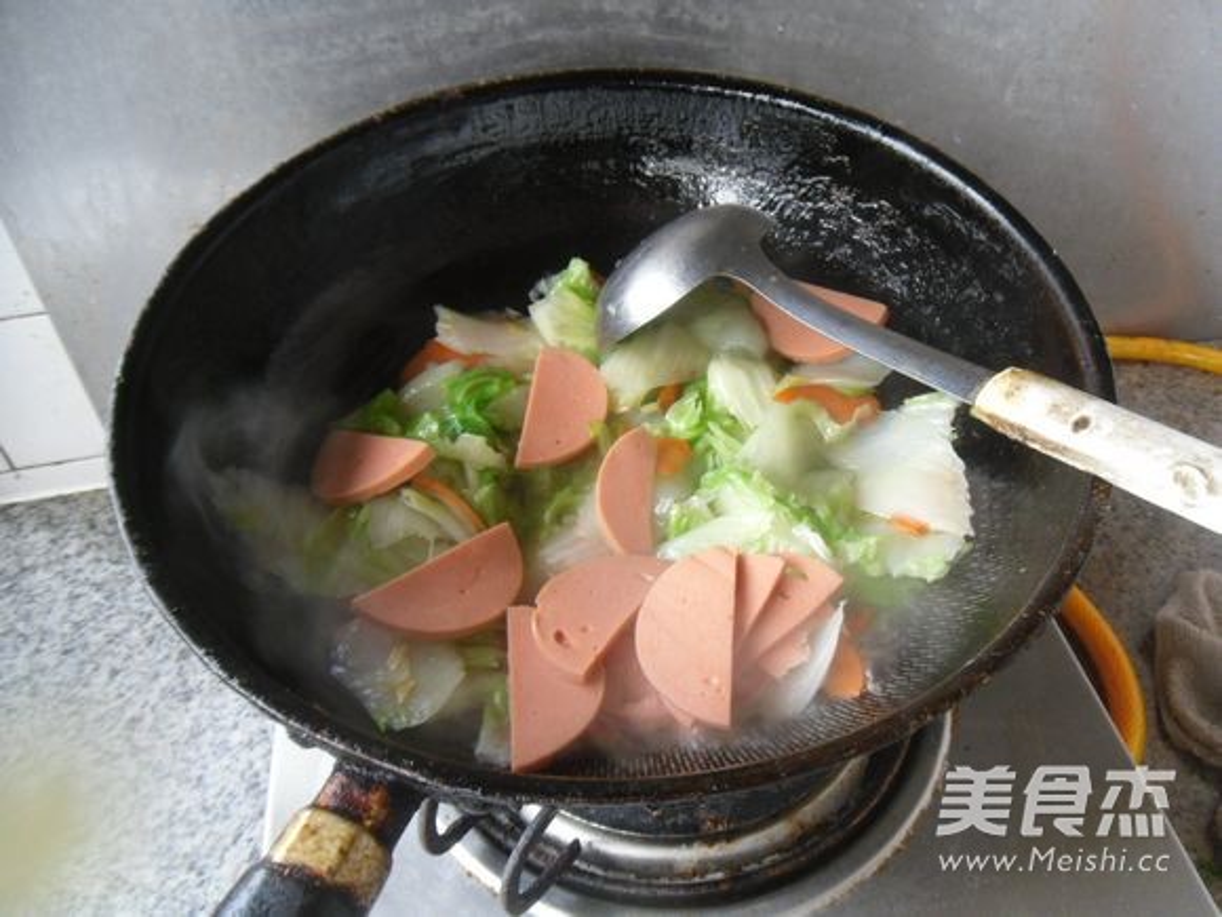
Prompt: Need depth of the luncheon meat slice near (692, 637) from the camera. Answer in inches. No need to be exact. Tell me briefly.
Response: 18 inches.

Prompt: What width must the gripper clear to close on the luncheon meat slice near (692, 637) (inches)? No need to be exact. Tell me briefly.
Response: Best guess: 1 inch.

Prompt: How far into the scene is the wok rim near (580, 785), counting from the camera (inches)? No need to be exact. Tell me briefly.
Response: It's about 15 inches away.

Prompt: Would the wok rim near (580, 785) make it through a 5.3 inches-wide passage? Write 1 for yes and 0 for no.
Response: 0

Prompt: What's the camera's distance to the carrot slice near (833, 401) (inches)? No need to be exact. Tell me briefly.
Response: Estimated at 22 inches.

